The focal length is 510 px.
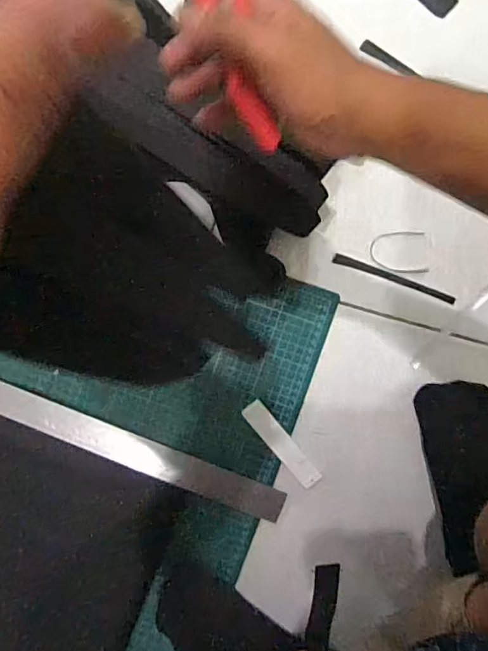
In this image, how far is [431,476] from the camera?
565mm

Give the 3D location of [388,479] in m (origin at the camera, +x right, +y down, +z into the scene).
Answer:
(0.164, 0.175, 0.576)

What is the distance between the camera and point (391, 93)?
0.275 metres

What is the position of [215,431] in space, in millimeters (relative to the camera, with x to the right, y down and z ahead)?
(-33, 124, 594)

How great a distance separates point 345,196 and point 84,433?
40.4cm

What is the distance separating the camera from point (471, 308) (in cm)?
55.8

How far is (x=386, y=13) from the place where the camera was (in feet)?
1.771

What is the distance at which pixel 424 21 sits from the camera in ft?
1.766

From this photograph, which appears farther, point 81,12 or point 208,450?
point 208,450

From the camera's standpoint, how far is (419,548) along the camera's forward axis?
576 millimetres

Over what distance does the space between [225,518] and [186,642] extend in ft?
0.495

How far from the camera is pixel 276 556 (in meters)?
0.588

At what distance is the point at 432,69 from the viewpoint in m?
0.540

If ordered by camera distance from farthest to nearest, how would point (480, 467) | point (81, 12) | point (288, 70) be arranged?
point (480, 467)
point (288, 70)
point (81, 12)

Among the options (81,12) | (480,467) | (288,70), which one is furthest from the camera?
(480,467)

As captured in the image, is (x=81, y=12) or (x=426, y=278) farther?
(x=426, y=278)

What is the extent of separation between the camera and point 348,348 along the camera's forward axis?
57.4 cm

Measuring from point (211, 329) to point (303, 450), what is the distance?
0.174 meters

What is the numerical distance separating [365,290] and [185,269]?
0.204 metres

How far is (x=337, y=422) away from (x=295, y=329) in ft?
0.382

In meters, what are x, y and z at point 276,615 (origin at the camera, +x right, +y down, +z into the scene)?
(0.038, 0.337, 0.588)

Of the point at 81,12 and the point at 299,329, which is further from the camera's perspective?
the point at 299,329

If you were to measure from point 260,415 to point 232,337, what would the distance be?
9.5 cm
